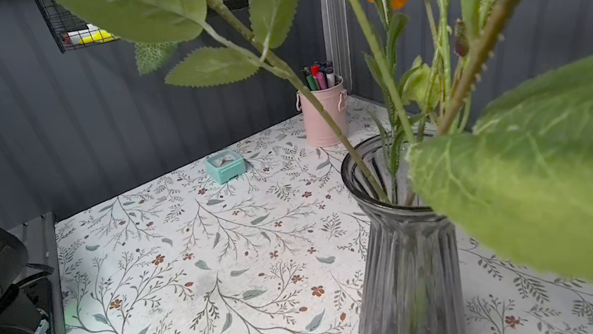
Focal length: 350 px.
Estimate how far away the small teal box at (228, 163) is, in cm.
65.4
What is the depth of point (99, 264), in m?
0.531
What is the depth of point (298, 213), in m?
0.562
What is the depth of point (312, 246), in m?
0.500
